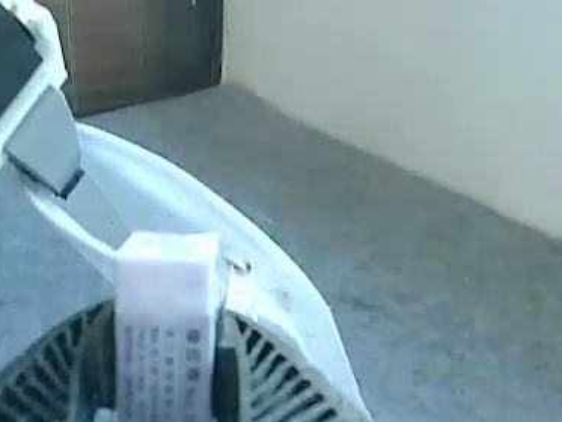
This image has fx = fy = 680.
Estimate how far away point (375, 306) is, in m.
0.46
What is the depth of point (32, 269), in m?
0.49
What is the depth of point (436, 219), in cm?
56.9
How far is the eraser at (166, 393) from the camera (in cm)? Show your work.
Physical span ~ 1.6 cm
Edges: (116, 393), (211, 393)
Apparent span = 211 - 116 = 95 px
Distance = focal length * physical span / apparent span = 680 * 1.6 / 95 = 11.5 cm
